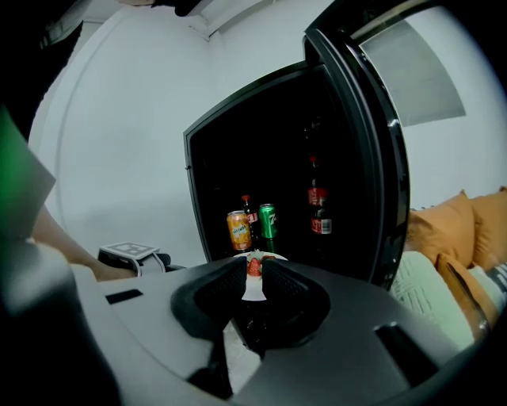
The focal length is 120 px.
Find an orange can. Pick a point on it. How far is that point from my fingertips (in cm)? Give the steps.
Where the fingertips would meet: pixel (246, 257), depth ≈ 10.7 cm
Orange can: pixel (238, 231), depth ≈ 33.4 cm
Ahead = object depth - fingertip depth = 33.4 - 10.7 = 22.7 cm
Right of the fingertips ≈ -3.6 cm
Down from the fingertips ≈ 3.2 cm
Straight-line distance = sqrt(ahead^2 + right^2 + down^2) = sqrt(22.7^2 + (-3.6)^2 + 3.2^2) = 23.2 cm
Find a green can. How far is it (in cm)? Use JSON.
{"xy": [268, 221], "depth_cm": 39.0}
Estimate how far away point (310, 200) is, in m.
0.296
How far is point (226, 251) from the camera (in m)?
0.351
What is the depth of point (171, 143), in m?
0.528
